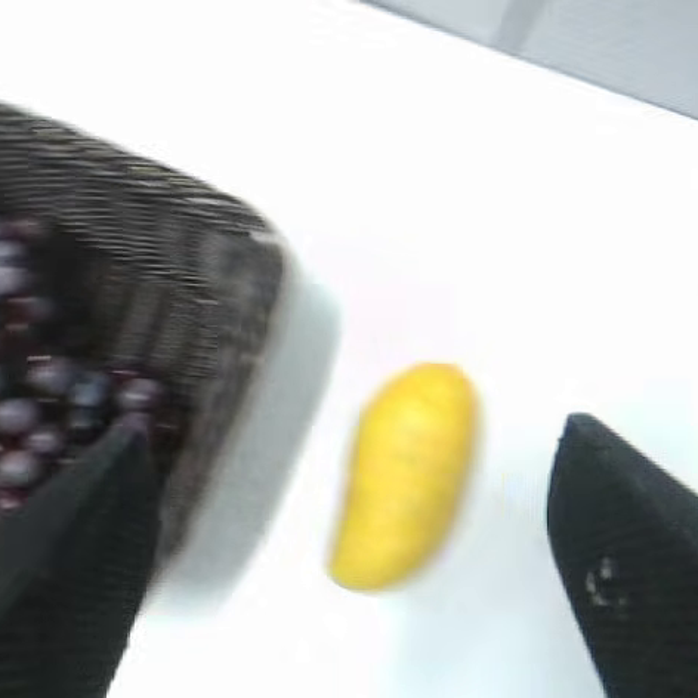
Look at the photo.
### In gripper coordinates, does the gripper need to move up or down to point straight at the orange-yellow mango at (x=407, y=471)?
It's down.

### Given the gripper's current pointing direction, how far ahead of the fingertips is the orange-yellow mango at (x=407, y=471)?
7.3 inches more.

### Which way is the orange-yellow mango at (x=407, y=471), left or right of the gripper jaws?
Right, I think.

